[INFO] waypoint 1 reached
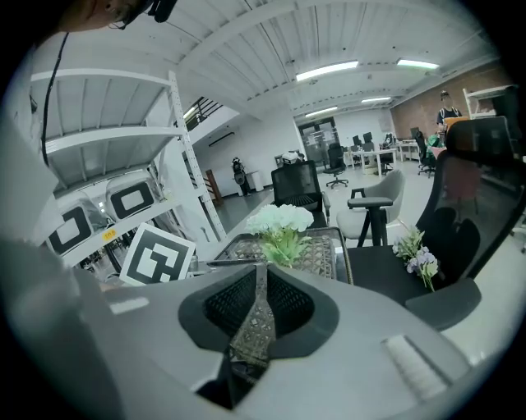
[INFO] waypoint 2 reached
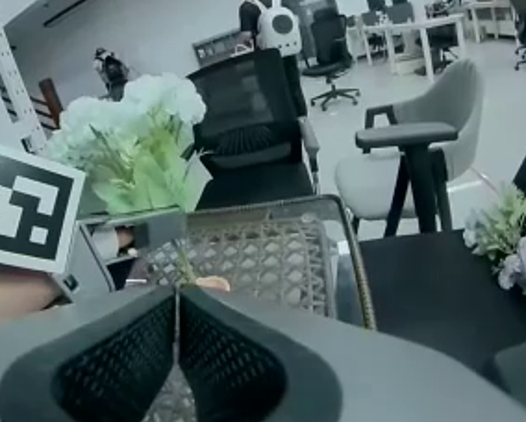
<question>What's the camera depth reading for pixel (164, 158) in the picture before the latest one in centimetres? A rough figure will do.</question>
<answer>87</answer>
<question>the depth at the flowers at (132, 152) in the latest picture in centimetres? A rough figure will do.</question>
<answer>22</answer>
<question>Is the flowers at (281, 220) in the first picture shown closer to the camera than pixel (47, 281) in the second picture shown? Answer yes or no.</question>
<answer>No</answer>
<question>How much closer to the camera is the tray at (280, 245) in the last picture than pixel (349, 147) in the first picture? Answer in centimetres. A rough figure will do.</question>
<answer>332</answer>
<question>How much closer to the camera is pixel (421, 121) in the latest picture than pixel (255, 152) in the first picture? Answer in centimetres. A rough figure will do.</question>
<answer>313</answer>
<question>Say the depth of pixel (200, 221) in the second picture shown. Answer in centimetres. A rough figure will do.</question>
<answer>70</answer>
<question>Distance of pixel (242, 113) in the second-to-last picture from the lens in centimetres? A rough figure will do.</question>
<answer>289</answer>
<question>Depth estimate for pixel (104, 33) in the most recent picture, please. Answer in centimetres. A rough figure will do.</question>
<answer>327</answer>
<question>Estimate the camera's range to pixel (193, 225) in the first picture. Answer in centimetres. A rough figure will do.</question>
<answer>114</answer>
